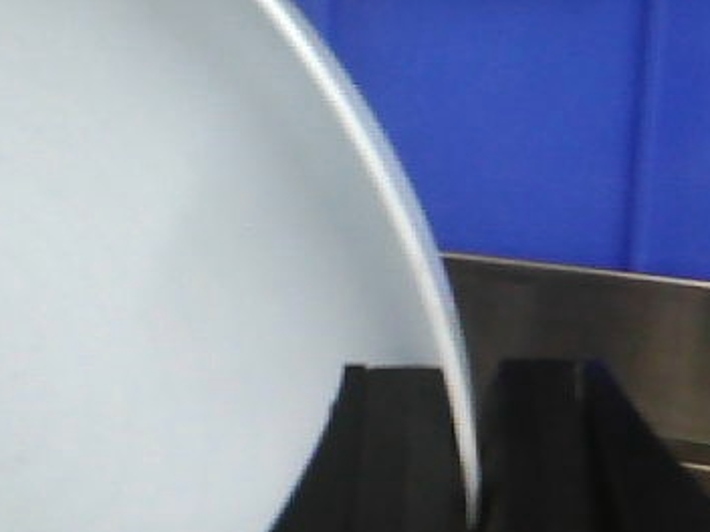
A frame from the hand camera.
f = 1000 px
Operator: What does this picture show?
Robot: It's a blurry close-up of a smooth, round white dish with a raised rim, with black gripper fingers at the bottom and a bright blue surface above a dark metallic-looking one behind it.
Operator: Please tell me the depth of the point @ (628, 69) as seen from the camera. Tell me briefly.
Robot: The camera is separated from the point @ (628, 69) by 349 millimetres.
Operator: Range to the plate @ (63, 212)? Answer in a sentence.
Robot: The picture puts the plate @ (63, 212) at a depth of 148 millimetres.
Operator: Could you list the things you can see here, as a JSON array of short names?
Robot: ["round white dish", "blue panel-like surface", "dark metallic-looking surface", "black gripper fingers"]
